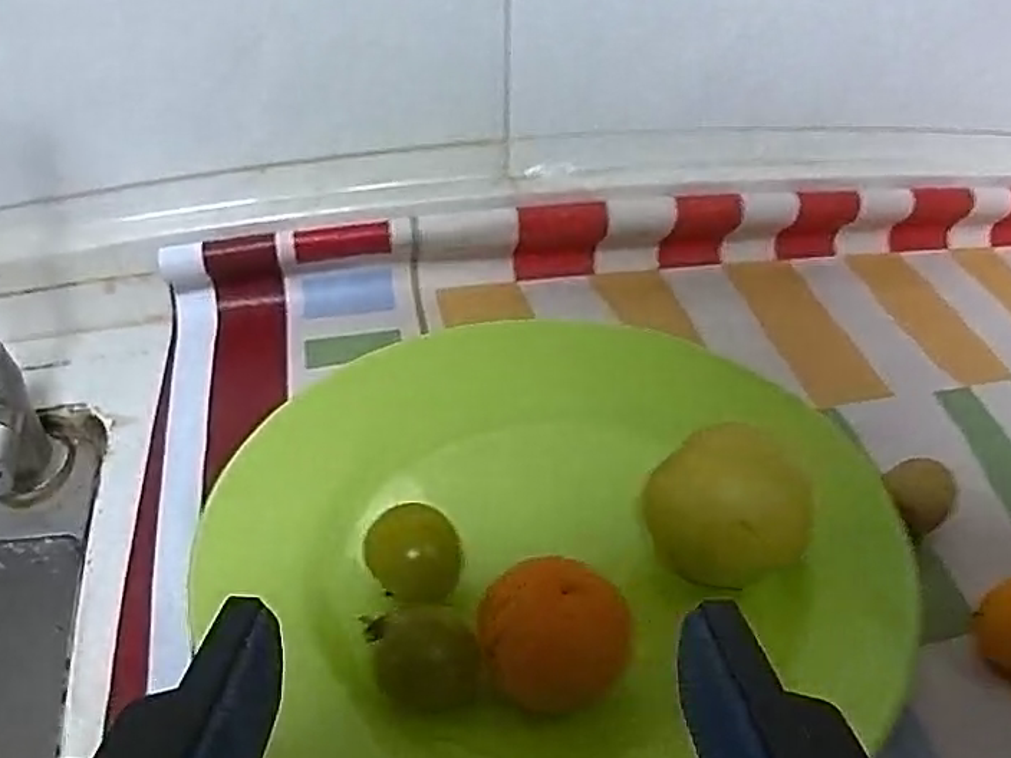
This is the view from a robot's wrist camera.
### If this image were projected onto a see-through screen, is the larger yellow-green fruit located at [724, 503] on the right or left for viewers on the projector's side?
Right.

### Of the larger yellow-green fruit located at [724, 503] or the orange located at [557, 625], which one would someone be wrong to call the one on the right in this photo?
The orange.

